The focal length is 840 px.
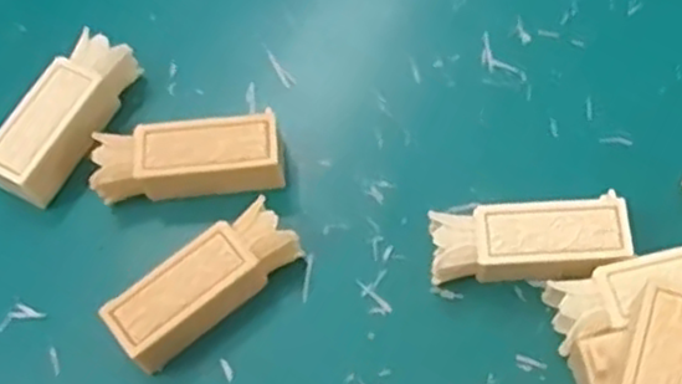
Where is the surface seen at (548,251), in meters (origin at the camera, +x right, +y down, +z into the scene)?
(0.064, 0.018, 0.255)

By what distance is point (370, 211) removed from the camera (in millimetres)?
288

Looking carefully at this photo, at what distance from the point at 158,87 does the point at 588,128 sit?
0.157m

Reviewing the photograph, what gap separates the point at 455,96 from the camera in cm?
30.1

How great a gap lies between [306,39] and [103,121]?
7.9cm

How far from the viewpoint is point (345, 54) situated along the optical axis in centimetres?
31.6

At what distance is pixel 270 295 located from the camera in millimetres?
277

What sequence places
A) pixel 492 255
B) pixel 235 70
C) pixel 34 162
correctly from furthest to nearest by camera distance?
pixel 235 70, pixel 34 162, pixel 492 255

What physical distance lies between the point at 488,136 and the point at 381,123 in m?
0.038

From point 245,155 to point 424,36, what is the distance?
84mm

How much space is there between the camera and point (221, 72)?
0.318 meters

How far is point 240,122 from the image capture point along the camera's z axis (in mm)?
285

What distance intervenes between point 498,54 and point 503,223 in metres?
0.078

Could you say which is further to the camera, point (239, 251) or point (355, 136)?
point (355, 136)

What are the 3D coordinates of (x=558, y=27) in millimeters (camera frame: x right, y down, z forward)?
(81, -61, 311)

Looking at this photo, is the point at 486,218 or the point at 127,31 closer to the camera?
the point at 486,218

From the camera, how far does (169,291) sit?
262mm

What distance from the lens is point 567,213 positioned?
259 millimetres

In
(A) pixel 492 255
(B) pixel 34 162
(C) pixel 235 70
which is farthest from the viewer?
(C) pixel 235 70

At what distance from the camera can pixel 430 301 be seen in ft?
0.890

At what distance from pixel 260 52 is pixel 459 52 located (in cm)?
7.4

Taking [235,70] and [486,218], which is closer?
[486,218]

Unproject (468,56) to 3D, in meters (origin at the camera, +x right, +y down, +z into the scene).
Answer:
(0.047, -0.050, 0.309)
